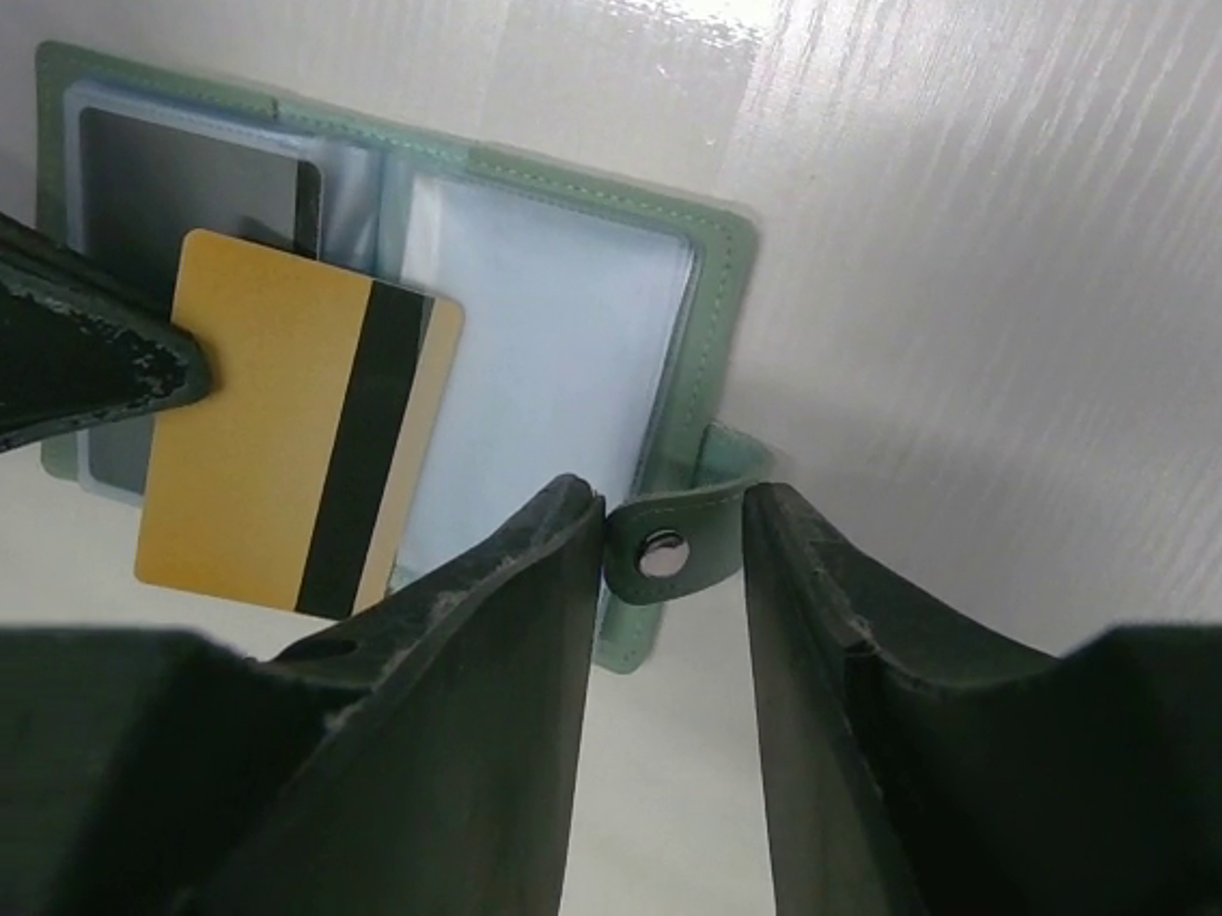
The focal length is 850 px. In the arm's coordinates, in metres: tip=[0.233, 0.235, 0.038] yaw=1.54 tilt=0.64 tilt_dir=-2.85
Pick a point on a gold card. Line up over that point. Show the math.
Gold card: at (285, 475)
Spot straight below the gripper: (670, 498)
Gap right in the picture ≈ -0.087 m
Gap up in the picture ≈ -0.008 m (as if seen from straight overhead; perspective puts the point's pixel above the landing spot)
Picture right, in the arm's axes = (cos(yaw), sin(yaw)) = (cos(1.54), sin(1.54)) = (0.031, 1.000)
Picture up, in the arm's axes = (-sin(yaw), cos(yaw)) = (-1.000, 0.031)
Move = gap right × picture right + gap up × picture up = -0.087 × (0.031, 1.000) + (-0.008) × (-1.000, 0.031) = (0.005, -0.087) m
Target = tip + move = (0.233, 0.235) + (0.005, -0.087) = (0.238, 0.148) m
Distance to move = √(0.005² + (-0.087)²) = 0.087 m
Lined up before moving (within 0.02 m)? 0.087 ≥ 0.02, so no
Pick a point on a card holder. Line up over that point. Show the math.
Card holder: at (595, 285)
Spot straight below the gripper: (670, 498)
Gap right in the picture ≈ -0.021 m
Gap up in the picture ≈ 0.033 m
Picture right, in the arm's axes = (cos(yaw), sin(yaw)) = (cos(1.54), sin(1.54)) = (0.031, 1.000)
Picture up, in the arm's axes = (-sin(yaw), cos(yaw)) = (-1.000, 0.031)
Move = gap right × picture right + gap up × picture up = -0.021 × (0.031, 1.000) + 0.033 × (-1.000, 0.031) = (-0.034, -0.020) m
Target = tip + move = (0.233, 0.235) + (-0.034, -0.020) = (0.199, 0.215) m
Distance to move = √((-0.034)² + (-0.020)²) = 0.039 m
Lined up before moving (within 0.02 m)? 0.039 ≥ 0.02, so no
